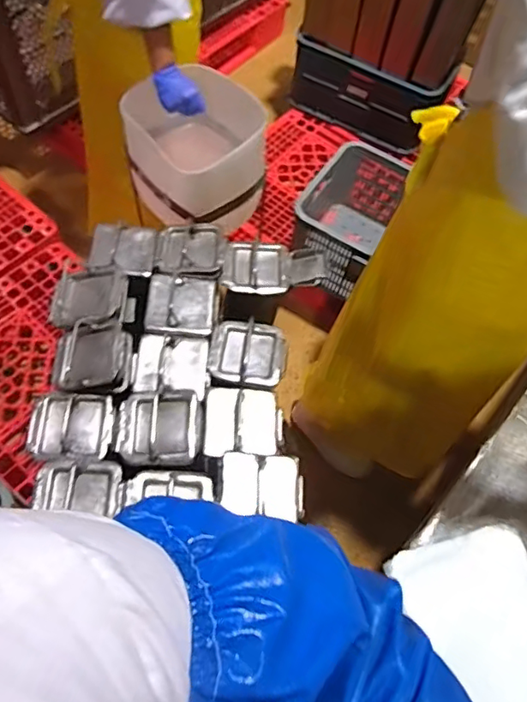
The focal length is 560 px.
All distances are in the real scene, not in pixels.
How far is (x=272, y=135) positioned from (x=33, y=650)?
195.6 cm

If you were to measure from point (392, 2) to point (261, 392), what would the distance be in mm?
1336

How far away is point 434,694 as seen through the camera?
31.7 cm

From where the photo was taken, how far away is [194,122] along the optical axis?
1353mm

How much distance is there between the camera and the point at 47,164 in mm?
2017

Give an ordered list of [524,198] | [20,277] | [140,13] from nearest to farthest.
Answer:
[524,198] < [140,13] < [20,277]

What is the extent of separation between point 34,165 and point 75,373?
1467 millimetres

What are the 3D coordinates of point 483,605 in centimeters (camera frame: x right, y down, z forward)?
(31.6, 36.6, 81.1)

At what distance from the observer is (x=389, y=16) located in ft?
5.35

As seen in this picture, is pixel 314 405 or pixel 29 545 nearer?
pixel 29 545

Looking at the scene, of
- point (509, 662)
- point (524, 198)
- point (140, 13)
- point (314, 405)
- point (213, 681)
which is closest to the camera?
point (213, 681)

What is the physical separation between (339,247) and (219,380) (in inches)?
33.14

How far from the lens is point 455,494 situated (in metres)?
0.89

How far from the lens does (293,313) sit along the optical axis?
1.78 metres

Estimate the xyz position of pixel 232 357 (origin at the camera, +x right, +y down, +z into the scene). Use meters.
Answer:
(-0.049, 0.009, 0.873)

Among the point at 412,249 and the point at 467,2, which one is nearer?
the point at 412,249

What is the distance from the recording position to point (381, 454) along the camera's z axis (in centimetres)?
138.6

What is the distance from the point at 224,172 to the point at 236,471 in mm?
679

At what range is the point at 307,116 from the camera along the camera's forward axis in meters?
1.98

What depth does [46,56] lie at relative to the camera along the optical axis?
5.183ft

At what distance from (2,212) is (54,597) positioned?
174.1 centimetres

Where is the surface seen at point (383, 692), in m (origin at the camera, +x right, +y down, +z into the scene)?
(0.066, 0.188, 0.310)

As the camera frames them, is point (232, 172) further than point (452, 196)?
Yes
